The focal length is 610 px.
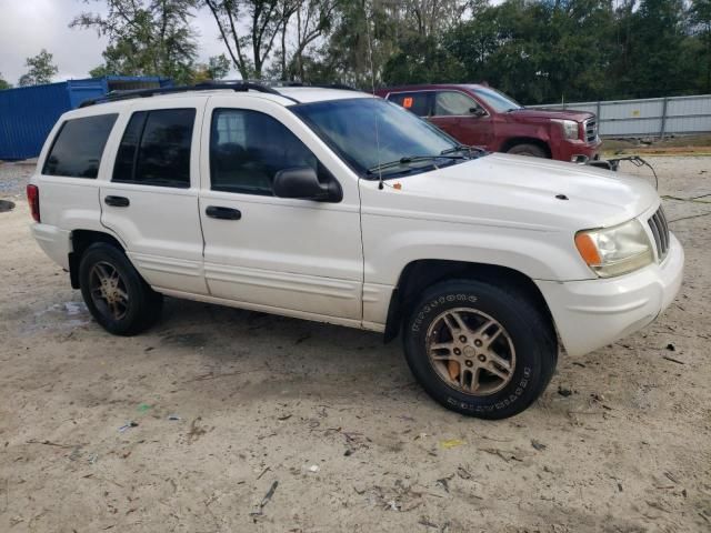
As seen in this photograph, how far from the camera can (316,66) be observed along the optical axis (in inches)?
1328

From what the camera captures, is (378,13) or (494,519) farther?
(378,13)

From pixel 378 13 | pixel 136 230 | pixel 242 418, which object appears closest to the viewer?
pixel 242 418

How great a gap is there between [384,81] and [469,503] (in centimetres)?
3452

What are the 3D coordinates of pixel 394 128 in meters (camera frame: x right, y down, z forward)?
(0.27, -0.94, 4.13)

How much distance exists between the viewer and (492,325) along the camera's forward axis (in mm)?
3203

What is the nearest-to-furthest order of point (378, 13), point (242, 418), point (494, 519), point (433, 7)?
1. point (494, 519)
2. point (242, 418)
3. point (378, 13)
4. point (433, 7)

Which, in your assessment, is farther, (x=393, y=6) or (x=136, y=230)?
(x=393, y=6)

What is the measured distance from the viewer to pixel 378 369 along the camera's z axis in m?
4.06

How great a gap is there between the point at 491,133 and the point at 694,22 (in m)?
28.9

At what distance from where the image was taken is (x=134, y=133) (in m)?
4.49

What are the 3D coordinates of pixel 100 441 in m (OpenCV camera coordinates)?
(-1.42, 0.97, 3.38)

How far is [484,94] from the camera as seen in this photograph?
1038 centimetres

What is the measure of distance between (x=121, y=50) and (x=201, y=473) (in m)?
28.9

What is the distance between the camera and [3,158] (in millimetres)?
23250

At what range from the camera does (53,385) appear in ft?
13.5

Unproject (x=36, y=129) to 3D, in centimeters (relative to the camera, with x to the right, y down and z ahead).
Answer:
(-1131, -486, 2147)

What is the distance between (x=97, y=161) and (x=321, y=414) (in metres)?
2.72

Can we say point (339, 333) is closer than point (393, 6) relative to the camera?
Yes

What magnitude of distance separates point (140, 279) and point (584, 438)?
10.9 ft

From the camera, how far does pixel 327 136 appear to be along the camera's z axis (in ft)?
12.0

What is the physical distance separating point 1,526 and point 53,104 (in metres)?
21.0

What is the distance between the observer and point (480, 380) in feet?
11.1
